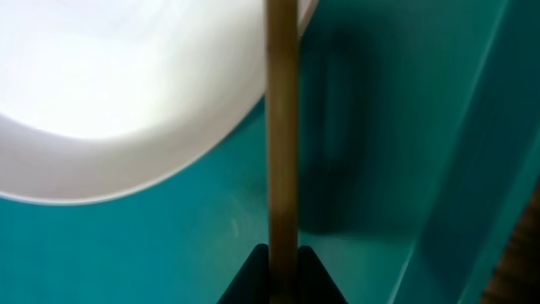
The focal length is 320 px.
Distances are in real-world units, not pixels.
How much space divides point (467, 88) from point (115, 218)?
131 millimetres

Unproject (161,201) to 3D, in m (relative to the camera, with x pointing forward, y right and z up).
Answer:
(0.119, -0.040, -0.018)

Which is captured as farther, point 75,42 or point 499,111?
point 75,42

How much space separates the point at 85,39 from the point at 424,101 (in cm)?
10.8

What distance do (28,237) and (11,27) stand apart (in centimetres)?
8.7

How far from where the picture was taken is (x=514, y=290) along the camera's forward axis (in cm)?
9.6

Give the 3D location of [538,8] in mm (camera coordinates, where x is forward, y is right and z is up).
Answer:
(72, 65, 35)

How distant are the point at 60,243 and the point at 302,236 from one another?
10.4cm

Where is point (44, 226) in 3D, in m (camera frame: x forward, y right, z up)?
(0.136, -0.095, -0.032)

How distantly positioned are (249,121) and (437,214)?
0.066 meters

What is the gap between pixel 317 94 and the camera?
9.7cm

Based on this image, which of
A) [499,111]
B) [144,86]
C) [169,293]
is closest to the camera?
[499,111]

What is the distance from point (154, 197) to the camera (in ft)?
0.392

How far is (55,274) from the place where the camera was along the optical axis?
0.142 meters

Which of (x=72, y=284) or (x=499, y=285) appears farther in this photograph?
(x=72, y=284)

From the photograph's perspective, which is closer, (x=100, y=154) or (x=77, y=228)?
(x=100, y=154)

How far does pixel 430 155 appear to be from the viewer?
0.093m

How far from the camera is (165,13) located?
0.311 ft

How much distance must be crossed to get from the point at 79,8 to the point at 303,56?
7.4 centimetres

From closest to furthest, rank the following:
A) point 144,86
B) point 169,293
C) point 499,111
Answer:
point 499,111 → point 144,86 → point 169,293

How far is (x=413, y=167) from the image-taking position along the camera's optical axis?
96 mm

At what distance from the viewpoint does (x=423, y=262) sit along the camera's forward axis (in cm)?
9.9

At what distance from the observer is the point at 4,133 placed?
0.382 ft
